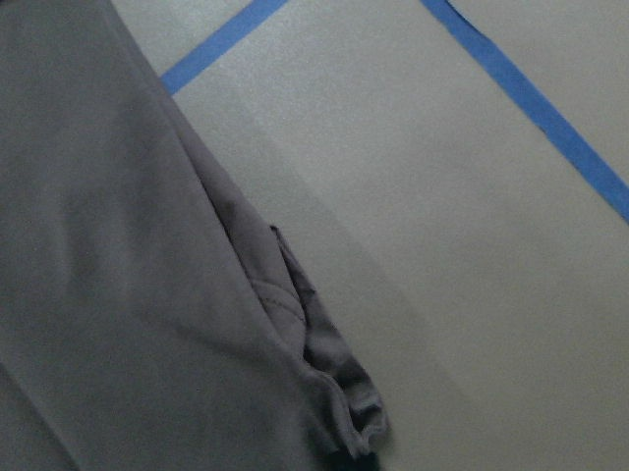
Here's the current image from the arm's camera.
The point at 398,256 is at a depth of 17.4 centimetres.
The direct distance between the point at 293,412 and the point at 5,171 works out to 15.4 centimetres.
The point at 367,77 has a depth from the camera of 18.3 centimetres.
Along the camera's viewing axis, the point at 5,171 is 19.0 centimetres out.
